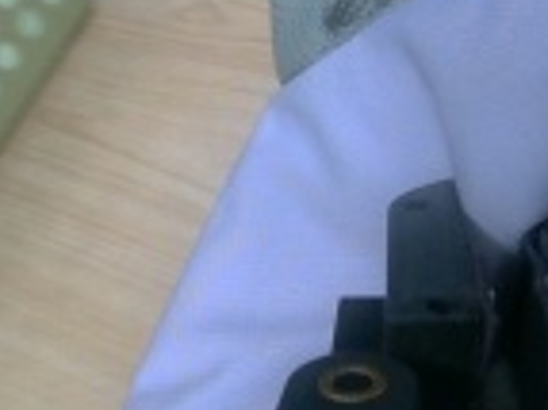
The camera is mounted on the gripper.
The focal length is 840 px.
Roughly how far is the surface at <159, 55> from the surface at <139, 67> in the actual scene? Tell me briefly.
Approximately 0.8 centimeters.
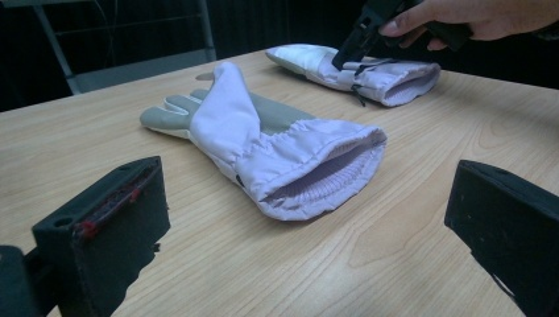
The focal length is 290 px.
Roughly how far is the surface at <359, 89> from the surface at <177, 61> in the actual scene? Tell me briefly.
Approximately 105.0 centimeters.
